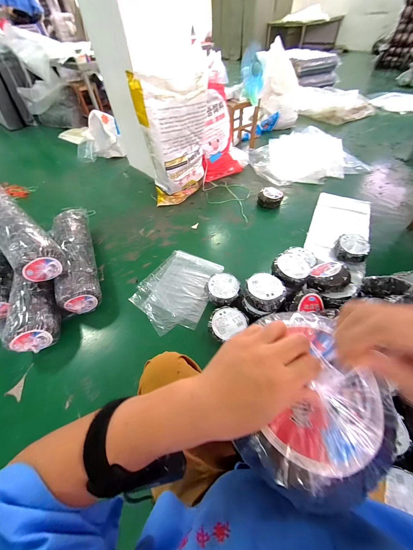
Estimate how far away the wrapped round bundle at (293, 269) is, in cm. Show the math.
Edge pixels: (271, 271), (310, 271)
Physical span ~ 19.1 cm
Span in pixels = 310 - 271 = 39 px
Focal length ~ 210 px
Distance from the camera = focal length * physical span / span in pixels = 210 * 19.1 / 39 = 102.8 cm
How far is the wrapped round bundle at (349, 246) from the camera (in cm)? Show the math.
Edge pixels: (333, 248), (370, 248)
Physical span ~ 22.1 cm
Span in pixels = 370 - 333 = 37 px
Distance from the camera = focal length * physical span / span in pixels = 210 * 22.1 / 37 = 125.4 cm
